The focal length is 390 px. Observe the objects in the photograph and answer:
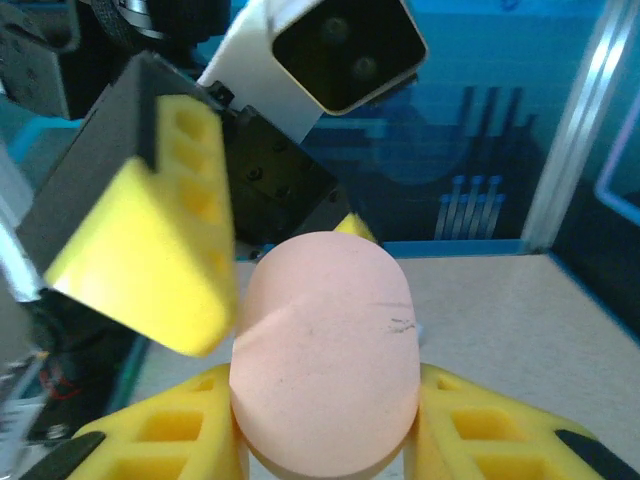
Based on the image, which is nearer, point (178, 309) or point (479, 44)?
point (178, 309)

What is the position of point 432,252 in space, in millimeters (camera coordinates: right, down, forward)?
(222, 17, 783)

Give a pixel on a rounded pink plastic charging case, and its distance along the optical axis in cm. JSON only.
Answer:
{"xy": [324, 350], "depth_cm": 8.0}

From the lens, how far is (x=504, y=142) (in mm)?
721

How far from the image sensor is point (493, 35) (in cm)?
62.3

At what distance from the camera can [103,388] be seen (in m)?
0.470

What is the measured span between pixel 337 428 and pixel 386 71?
11.2 centimetres

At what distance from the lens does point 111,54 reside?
18.5 centimetres

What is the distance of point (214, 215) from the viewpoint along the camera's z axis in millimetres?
91

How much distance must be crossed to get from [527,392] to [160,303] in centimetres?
53.9

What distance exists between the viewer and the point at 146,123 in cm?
8.6

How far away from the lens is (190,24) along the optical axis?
0.562ft

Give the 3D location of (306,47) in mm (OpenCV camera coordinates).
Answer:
(-5, -61, 121)

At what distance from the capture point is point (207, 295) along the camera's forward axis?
84 mm

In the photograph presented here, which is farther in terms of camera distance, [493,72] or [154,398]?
[493,72]

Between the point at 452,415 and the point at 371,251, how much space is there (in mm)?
43

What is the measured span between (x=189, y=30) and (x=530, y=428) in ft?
0.625
